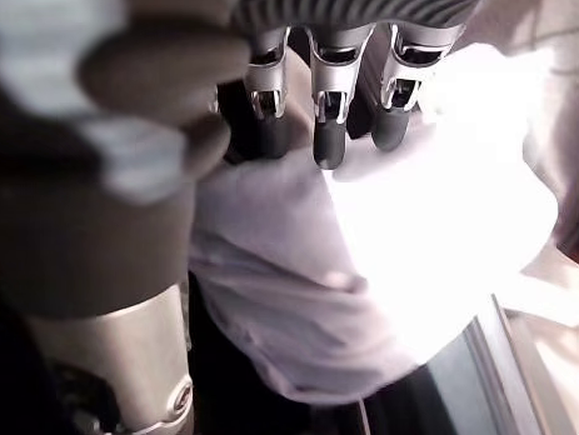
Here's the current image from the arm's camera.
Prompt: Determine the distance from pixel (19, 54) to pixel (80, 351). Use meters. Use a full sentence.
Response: A string stretched from pixel (19, 54) to pixel (80, 351) would measure 0.054 m.

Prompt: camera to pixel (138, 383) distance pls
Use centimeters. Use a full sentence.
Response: Looking through the camera, pixel (138, 383) is about 8.1 cm away.

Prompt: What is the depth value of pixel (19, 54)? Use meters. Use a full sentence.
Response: Pixel (19, 54) sits 0.047 m from the camera.

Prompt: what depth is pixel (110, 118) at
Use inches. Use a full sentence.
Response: Pixel (110, 118) appears at a camera distance of 2.1 in.

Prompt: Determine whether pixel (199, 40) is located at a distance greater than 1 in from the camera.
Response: yes

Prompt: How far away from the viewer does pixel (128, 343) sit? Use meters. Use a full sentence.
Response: Relative to the camera, pixel (128, 343) sits at a depth of 0.077 m.

